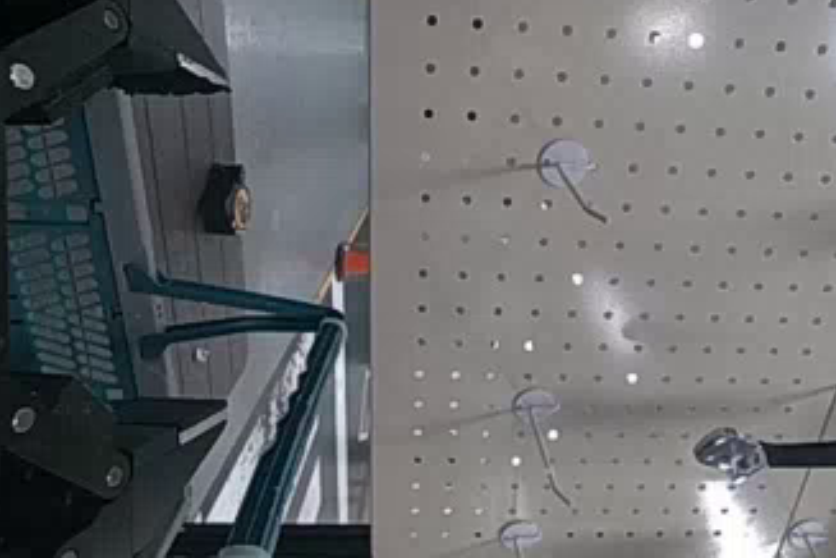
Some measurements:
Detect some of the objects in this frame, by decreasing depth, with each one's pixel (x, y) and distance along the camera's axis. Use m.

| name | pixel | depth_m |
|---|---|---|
| metal pegboard hook | [530, 405] | 0.462 |
| metal pegboard hook | [561, 165] | 0.387 |

